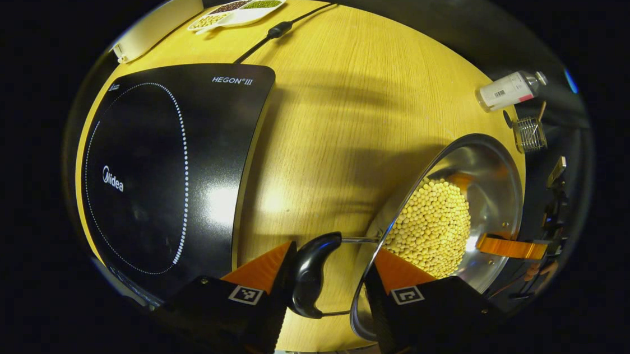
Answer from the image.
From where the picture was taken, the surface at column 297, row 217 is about 151 mm away.
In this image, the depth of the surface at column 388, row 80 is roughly 168 mm.
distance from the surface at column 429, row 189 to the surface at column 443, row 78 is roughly 210 mm
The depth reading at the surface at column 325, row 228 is 154 mm.
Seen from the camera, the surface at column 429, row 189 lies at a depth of 162 mm.
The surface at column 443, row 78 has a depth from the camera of 188 mm.
